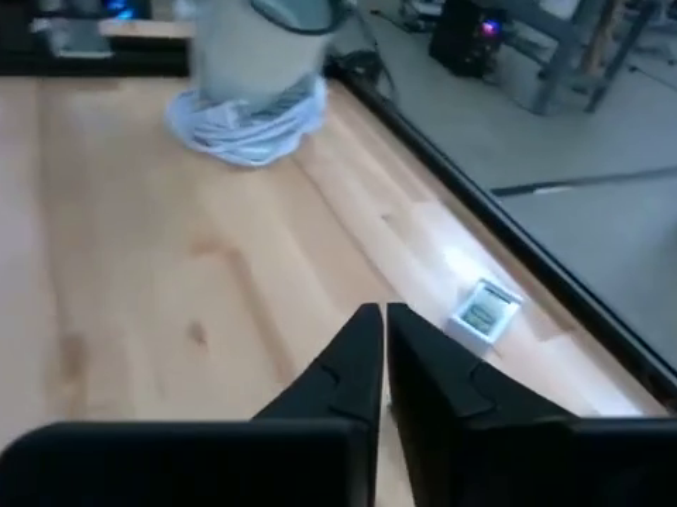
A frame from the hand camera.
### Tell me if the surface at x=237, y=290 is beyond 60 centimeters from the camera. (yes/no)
no

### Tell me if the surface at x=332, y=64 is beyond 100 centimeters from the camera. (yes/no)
no

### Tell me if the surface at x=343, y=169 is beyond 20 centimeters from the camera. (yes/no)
yes

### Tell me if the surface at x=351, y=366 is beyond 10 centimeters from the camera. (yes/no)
no

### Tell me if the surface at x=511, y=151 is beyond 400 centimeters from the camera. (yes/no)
no

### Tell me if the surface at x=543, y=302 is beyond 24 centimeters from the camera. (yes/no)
yes

